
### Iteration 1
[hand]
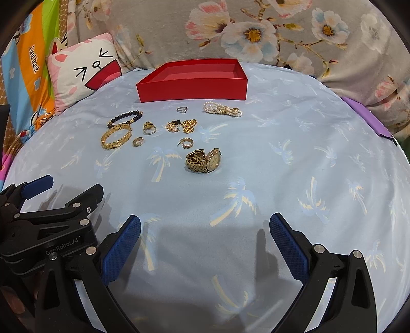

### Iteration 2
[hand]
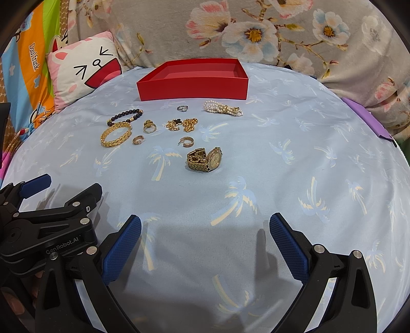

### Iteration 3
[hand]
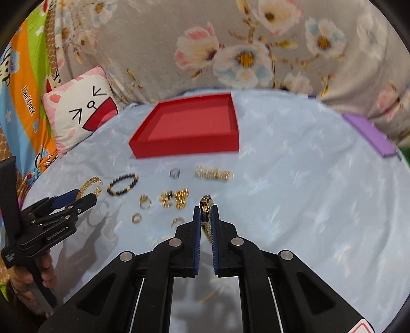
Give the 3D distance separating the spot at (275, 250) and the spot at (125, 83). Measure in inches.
31.5
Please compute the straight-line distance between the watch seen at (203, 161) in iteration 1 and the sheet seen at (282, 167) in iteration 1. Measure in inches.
3.7
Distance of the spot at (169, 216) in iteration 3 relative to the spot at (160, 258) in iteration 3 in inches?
6.9
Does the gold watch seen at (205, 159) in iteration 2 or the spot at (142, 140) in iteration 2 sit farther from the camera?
spot at (142, 140) in iteration 2
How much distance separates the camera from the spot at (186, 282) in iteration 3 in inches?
6.1
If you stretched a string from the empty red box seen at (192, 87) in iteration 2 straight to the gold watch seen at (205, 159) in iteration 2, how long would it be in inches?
8.1
